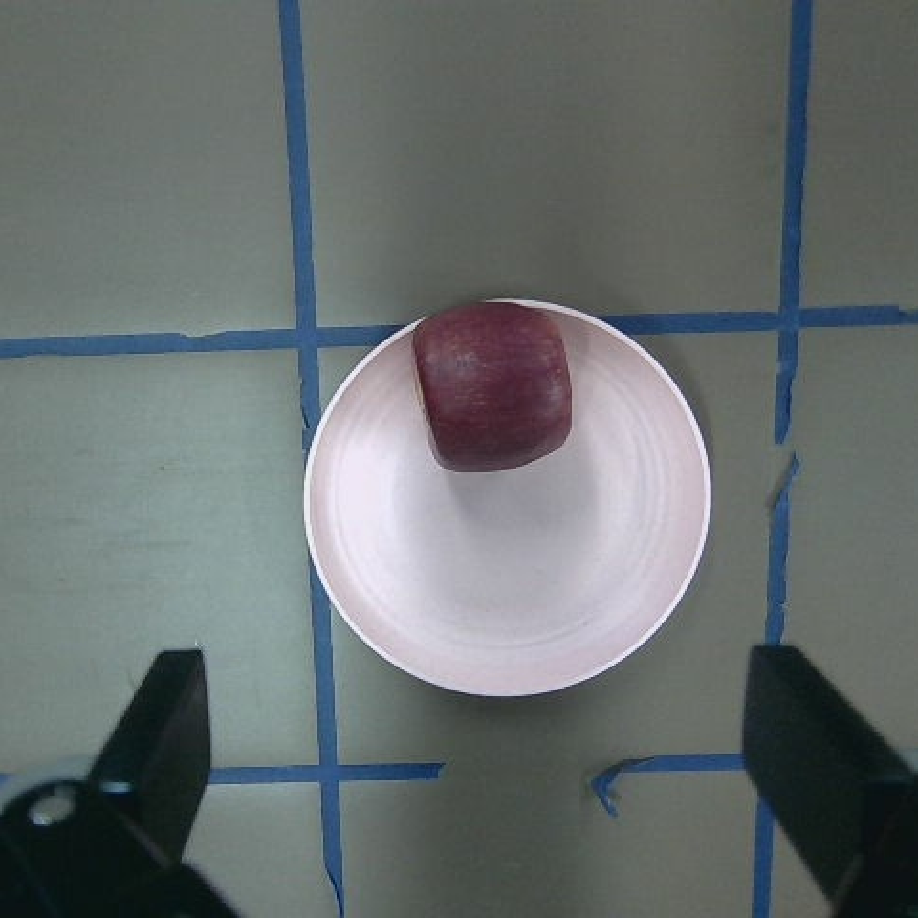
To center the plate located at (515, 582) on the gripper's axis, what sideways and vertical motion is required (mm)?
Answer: You'd move 37mm right and 89mm down.
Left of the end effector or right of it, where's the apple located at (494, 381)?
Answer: Right, I think.
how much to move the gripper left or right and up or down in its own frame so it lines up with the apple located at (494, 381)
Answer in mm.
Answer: It's 19mm right and 24mm up.
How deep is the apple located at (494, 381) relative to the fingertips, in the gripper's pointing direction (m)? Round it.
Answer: 0.22m or so.
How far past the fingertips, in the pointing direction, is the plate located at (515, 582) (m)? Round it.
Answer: The plate located at (515, 582) is 0.30m ahead.
